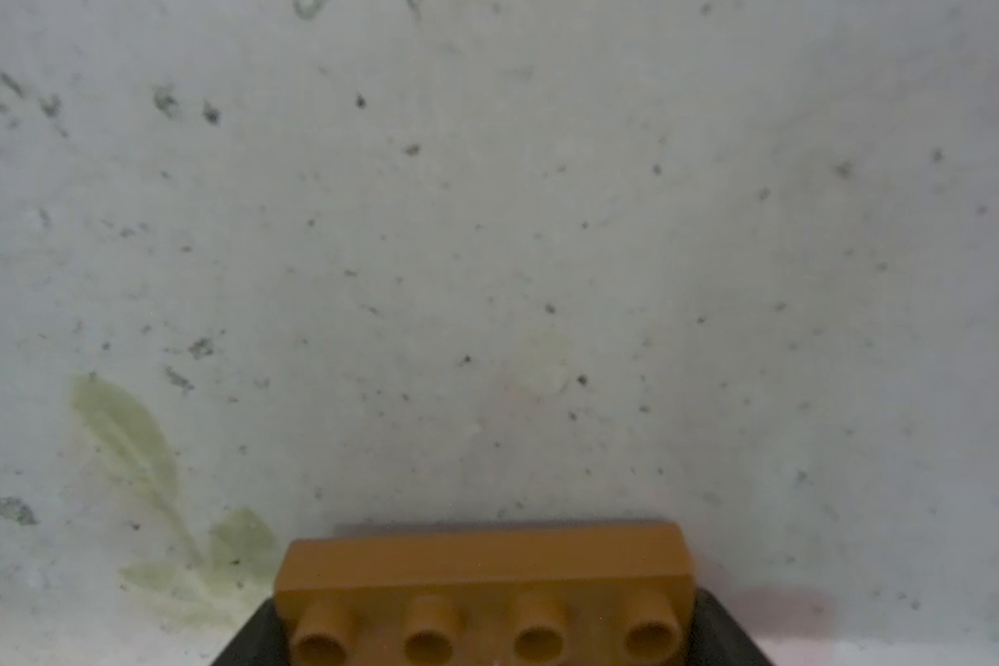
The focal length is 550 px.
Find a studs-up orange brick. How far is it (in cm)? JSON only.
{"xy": [529, 630], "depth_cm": 8.1}
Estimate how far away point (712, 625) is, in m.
0.079
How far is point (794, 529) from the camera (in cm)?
8.9
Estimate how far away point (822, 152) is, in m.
0.070
